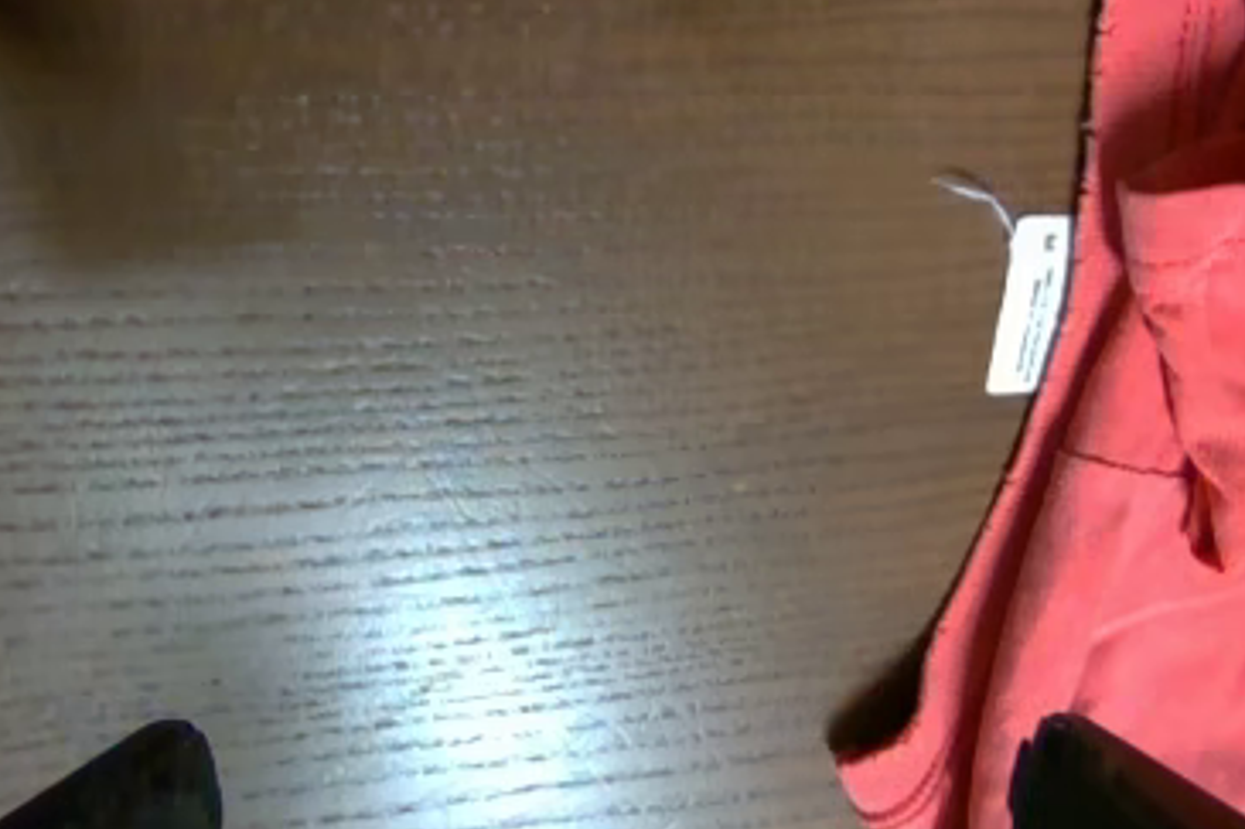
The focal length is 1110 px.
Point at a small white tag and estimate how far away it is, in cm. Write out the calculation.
Location: (1031, 308)
Edges: (1015, 394), (1046, 216)
Size in pixels = √((1046 - 1015)² + (394 - 216)²) = 181 px
Real size ≈ 3.2 cm
Depth = focal length × real size / size in pixels = 1110 × 3.2 / 181 = 19.6 cm
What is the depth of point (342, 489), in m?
0.172
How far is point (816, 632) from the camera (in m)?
0.207
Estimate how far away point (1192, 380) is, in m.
0.203
